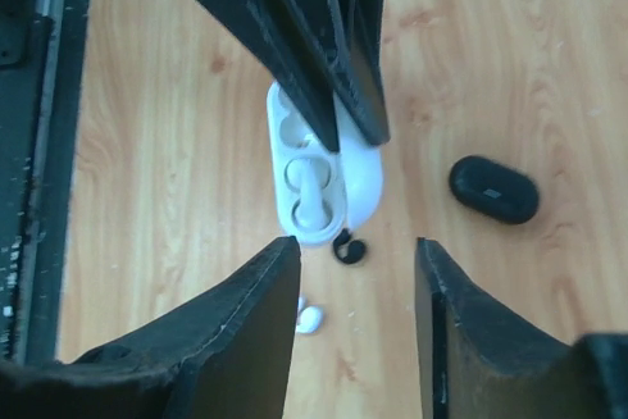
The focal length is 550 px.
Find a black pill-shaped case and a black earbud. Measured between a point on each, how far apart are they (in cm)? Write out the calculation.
Black pill-shaped case: pixel (494, 188), depth ≈ 38.6 cm
Black earbud: pixel (350, 247), depth ≈ 39.4 cm
Difference in the image plane ≈ 10.9 cm
Depth difference = 39.4 − 38.6 = 0.8 cm
Distance = √(difference in the image plane² + depth difference²) = √(10.9² + 0.8²) = 10.9 cm
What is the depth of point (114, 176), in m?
0.429
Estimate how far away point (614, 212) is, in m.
0.401
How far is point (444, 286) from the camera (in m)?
0.104
